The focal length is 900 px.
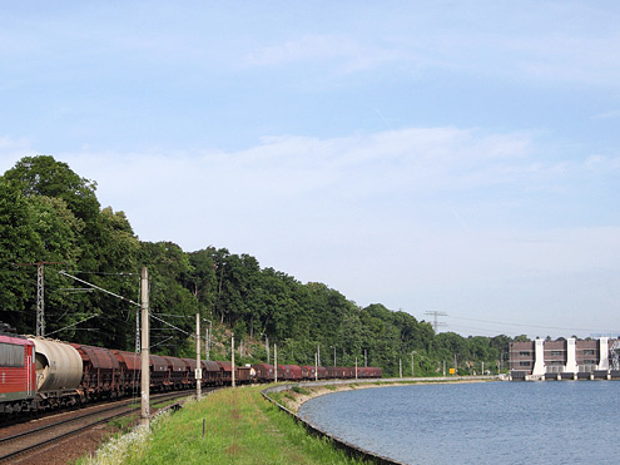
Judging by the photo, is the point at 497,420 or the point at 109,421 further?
the point at 497,420

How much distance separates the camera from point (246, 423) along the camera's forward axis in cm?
4254

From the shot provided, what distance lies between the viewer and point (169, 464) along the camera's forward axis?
24.5 metres

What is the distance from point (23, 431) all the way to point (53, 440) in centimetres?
401

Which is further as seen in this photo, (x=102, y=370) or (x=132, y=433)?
(x=102, y=370)

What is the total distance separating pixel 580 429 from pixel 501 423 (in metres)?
8.65

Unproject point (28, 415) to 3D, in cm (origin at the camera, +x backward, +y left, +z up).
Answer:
(-4435, 1402, -910)

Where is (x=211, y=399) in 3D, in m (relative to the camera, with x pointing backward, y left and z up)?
(-65.20, 7.19, -12.09)

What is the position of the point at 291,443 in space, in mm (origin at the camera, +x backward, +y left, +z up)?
(-33511, 708, -7825)

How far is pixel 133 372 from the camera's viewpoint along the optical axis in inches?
2669

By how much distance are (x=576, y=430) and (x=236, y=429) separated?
111 ft

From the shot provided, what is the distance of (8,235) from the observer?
67.2 metres

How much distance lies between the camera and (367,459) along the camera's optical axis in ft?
81.4

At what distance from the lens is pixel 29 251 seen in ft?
227

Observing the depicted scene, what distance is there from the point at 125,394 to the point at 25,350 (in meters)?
29.9

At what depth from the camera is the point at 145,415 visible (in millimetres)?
34701

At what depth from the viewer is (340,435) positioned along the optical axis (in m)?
52.7

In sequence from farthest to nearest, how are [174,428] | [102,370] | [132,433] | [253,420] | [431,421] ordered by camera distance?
1. [431,421]
2. [102,370]
3. [253,420]
4. [174,428]
5. [132,433]

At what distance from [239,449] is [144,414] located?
648cm

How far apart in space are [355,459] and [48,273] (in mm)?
52952

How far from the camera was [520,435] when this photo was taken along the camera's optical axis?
58.4m

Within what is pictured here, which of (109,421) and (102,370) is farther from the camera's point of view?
(102,370)

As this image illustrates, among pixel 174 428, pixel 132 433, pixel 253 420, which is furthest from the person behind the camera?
pixel 253 420
